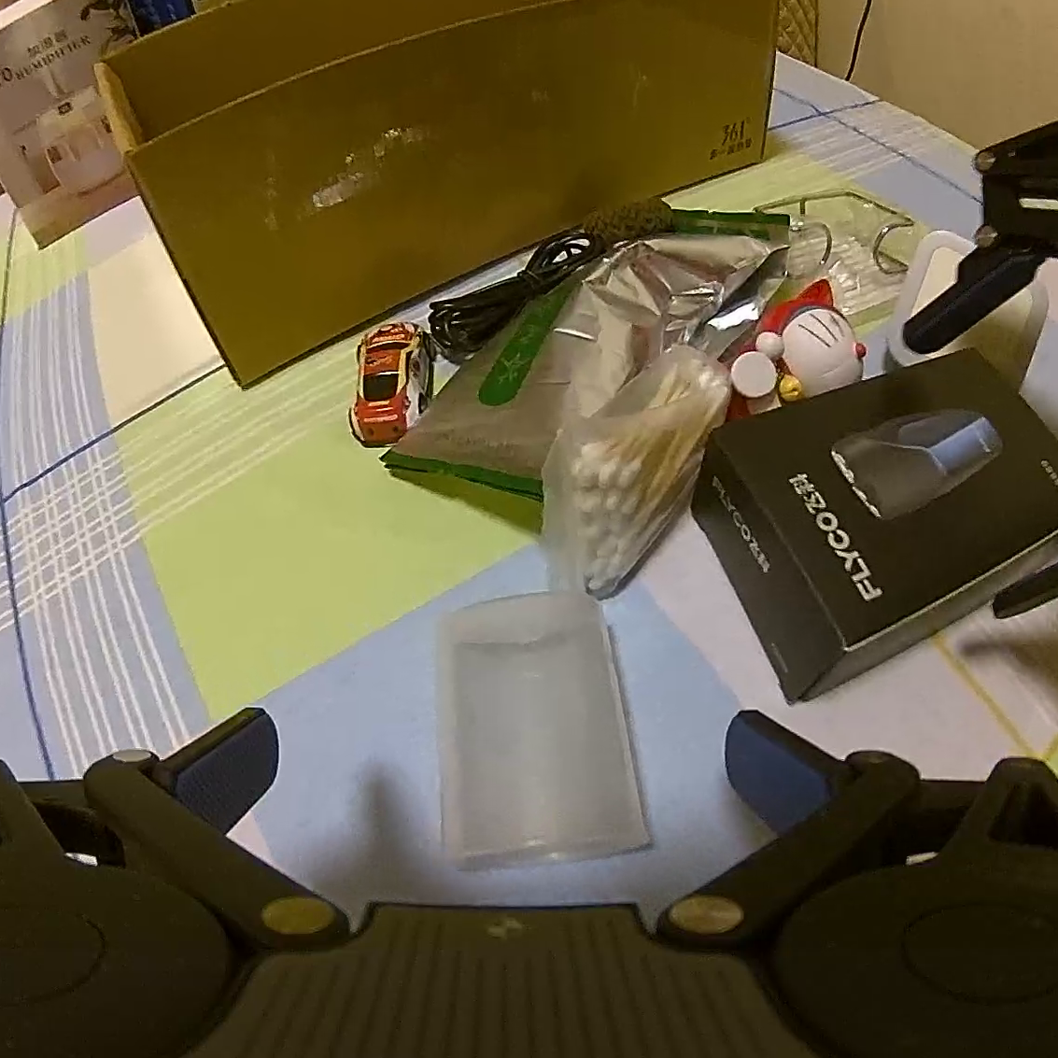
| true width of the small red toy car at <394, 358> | 0.03 m. |
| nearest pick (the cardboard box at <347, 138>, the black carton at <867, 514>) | The black carton. |
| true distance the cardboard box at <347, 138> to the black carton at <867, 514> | 0.23 m. |
